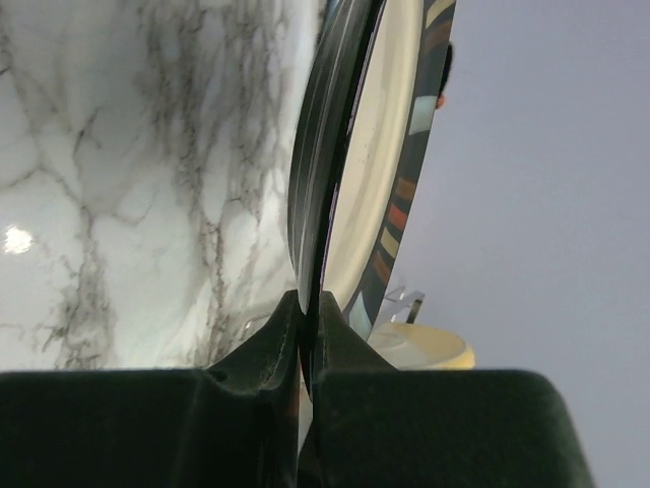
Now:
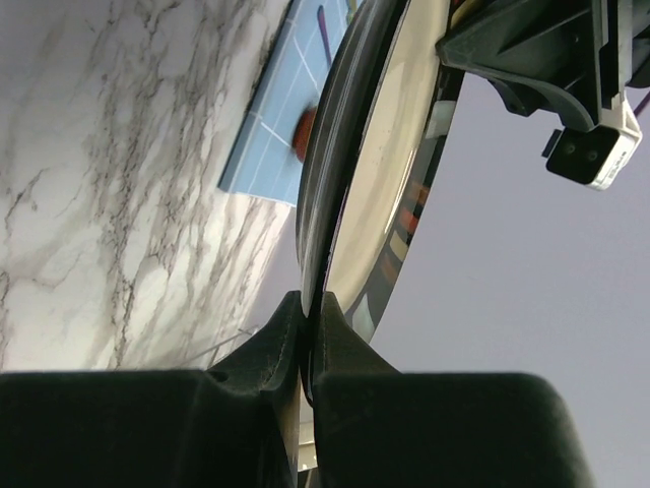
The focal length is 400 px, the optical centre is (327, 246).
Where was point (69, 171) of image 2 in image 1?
[125, 109]
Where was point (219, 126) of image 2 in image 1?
[286, 62]
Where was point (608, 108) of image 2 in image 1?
out of view
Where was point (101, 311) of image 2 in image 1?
[190, 251]
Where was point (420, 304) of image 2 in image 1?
[555, 251]
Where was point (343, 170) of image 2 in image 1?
moved
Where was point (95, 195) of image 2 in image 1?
[159, 136]
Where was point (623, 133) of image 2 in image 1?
out of view
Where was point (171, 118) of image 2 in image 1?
[225, 54]
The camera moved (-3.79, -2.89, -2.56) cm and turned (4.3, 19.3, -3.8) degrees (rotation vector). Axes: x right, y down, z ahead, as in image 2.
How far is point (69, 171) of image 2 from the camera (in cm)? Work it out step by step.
Match in image 1: (125, 109)
Lens distortion: small
With the camera's turn undone = (125, 109) rotated by (-4.3, -19.3, 3.8) degrees = (-66, 88)
Disparity in x = -66 − 69 = -135 px
Pixels from centre = -66 − 327 = -393 px
Depth = (focal length × move right − pixels from centre × move ahead) ÷ disparity = (400 × (-3.79) − (-393) × (-2.56)) ÷ (-135) = (-1516 − 1006.08) ÷ (-135) = -2522.08 ÷ (-135) = 18.7 cm
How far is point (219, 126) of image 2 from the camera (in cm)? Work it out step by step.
Match in image 1: (286, 62)
Lens distortion: small
With the camera's turn undone = (286, 62) rotated by (-4.3, -19.3, 3.8) degrees = (156, 76)
Disparity in x = 156 − 219 = -63 px
Pixels from centre = 156 − 327 = -171 px
Depth = (focal length × move right − pixels from centre × move ahead) ÷ disparity = (400 × (-3.79) − (-171) × (-2.56)) ÷ (-63) = (-1516 − 437.76) ÷ (-63) = -1953.76 ÷ (-63) = 31.0 cm
